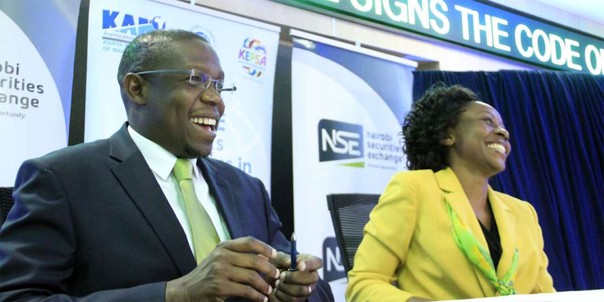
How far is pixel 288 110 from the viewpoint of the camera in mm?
3168

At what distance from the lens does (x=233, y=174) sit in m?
1.48

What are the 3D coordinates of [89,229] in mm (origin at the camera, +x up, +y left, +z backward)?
(-155, 420, -1130)

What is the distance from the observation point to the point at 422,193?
6.06 feet

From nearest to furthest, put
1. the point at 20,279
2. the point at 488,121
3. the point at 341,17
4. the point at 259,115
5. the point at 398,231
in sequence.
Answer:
the point at 20,279 → the point at 398,231 → the point at 488,121 → the point at 259,115 → the point at 341,17

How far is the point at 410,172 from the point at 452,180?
0.15 metres

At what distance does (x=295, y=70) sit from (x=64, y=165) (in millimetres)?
2133

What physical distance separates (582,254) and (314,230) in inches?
62.1

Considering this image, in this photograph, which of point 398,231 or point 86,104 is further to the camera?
point 86,104

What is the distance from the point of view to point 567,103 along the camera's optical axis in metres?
3.61

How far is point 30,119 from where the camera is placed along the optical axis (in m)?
2.27

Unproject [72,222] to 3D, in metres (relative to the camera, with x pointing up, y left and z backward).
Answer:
(-0.14, 0.45, -1.12)

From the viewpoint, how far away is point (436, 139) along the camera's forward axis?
215cm

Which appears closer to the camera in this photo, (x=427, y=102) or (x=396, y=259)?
(x=396, y=259)

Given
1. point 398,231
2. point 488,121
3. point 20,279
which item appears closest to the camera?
point 20,279

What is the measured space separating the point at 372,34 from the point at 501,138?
1.73 meters

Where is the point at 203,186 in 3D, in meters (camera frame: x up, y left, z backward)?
(-0.09, 0.24, -1.38)

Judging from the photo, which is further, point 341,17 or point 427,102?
point 341,17

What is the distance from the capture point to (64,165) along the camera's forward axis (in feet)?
3.82

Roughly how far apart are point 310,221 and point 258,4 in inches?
49.6

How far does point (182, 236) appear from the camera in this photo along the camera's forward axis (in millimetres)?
1199

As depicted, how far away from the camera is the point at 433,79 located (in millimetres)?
3693

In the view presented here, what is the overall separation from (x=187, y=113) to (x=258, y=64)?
1.64 metres
